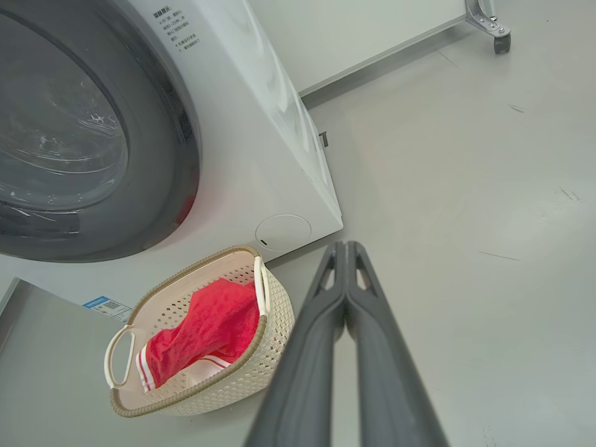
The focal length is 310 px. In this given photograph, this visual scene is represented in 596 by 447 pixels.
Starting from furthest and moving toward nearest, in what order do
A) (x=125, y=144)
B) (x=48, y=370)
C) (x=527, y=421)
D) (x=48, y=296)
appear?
(x=48, y=296), (x=48, y=370), (x=125, y=144), (x=527, y=421)

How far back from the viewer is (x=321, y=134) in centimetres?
91.8

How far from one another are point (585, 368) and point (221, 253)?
1.765 ft

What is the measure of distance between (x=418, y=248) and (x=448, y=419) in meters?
0.264

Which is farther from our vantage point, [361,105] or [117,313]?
[361,105]

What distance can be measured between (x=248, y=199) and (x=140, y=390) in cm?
34.1

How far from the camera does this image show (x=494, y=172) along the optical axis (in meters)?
0.546

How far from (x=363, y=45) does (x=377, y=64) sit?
164 millimetres

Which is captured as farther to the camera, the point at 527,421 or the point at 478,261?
the point at 478,261

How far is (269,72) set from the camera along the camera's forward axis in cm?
52.3

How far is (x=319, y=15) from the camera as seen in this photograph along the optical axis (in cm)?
82.6

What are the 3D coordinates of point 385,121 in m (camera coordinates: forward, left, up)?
(0.809, -0.238, 0.277)

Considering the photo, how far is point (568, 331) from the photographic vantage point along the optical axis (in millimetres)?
344

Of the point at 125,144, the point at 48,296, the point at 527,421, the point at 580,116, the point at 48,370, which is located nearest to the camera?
the point at 527,421

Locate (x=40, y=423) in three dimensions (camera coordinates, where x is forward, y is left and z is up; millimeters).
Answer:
(728, 590, -458)

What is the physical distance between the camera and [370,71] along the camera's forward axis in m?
1.027

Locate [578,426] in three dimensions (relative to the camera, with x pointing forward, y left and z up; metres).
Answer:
(0.287, -0.305, -0.222)

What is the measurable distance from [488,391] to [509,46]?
85.4 centimetres

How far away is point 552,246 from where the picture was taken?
414 mm

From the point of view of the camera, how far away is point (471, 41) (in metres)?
0.861

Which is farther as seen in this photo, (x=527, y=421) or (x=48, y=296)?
(x=48, y=296)

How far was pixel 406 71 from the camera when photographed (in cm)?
91.6

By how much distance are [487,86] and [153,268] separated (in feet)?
2.853
